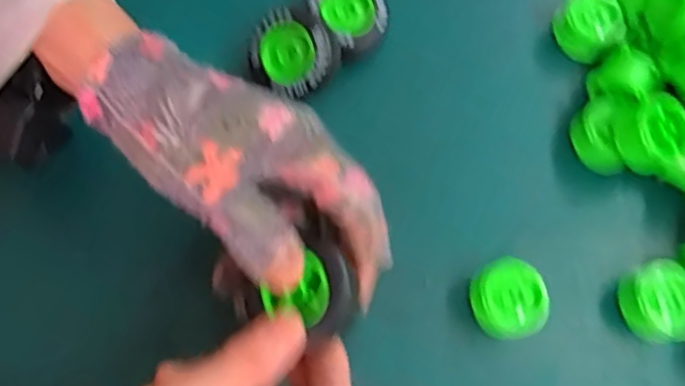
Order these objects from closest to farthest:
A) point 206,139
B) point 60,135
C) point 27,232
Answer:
point 206,139 < point 60,135 < point 27,232

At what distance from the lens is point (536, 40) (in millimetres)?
446

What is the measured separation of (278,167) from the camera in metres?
0.285

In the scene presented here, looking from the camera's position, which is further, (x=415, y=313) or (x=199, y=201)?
(x=415, y=313)

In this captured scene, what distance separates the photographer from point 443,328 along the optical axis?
1.214 feet

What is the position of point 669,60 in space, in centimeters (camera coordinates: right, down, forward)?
(17.7, -7.2, 38.6)

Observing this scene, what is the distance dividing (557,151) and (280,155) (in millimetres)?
201

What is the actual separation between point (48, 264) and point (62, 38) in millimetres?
142

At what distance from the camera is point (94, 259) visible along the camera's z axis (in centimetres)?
36.9

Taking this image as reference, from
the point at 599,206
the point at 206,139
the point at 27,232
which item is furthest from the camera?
the point at 599,206

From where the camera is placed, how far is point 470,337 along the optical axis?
14.56 inches

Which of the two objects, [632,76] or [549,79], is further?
[549,79]

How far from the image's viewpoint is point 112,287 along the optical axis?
36.8 cm

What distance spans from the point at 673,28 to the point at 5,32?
354 millimetres

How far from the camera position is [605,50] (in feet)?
1.338

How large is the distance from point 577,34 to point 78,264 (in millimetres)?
319

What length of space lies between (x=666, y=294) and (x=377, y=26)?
0.211 m

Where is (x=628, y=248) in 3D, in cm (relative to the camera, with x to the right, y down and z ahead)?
(16.0, 3.1, 39.7)

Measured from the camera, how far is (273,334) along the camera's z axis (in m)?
0.278

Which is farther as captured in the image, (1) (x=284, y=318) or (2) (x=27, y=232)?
(2) (x=27, y=232)

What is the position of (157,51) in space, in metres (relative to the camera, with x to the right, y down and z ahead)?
(-0.079, -0.060, 0.283)

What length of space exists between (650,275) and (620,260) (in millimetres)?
21

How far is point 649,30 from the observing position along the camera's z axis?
40.8 centimetres
